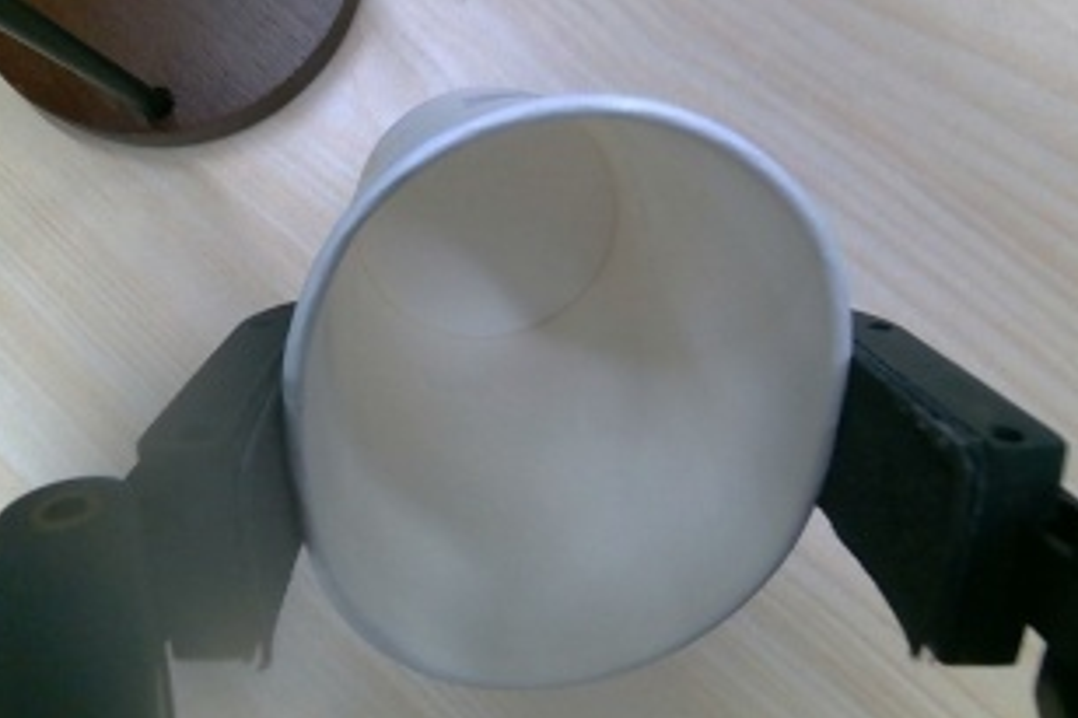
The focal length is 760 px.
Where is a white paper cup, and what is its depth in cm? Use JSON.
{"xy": [561, 366], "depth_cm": 14.7}
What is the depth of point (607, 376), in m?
0.14
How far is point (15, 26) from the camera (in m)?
0.14
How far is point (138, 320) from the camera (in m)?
0.20
